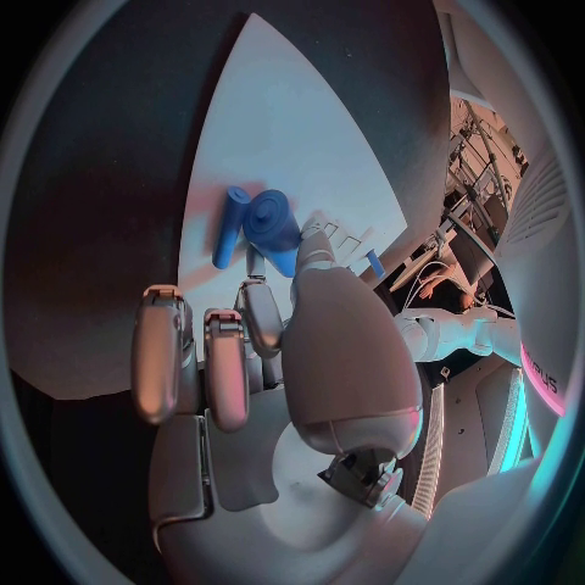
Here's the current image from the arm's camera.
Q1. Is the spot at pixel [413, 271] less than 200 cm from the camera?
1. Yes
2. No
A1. 1. Yes

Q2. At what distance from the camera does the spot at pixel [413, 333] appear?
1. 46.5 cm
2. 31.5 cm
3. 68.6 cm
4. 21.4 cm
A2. 2. 31.5 cm

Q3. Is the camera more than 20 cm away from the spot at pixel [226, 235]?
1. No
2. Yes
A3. 1. No

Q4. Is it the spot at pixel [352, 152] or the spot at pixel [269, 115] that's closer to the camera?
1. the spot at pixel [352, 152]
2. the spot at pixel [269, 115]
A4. 2. the spot at pixel [269, 115]

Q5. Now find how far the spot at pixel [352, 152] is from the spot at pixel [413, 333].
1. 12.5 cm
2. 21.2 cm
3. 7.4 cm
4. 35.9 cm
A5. 4. 35.9 cm

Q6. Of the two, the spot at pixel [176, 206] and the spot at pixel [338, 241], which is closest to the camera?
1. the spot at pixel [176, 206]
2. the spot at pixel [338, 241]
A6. 1. the spot at pixel [176, 206]

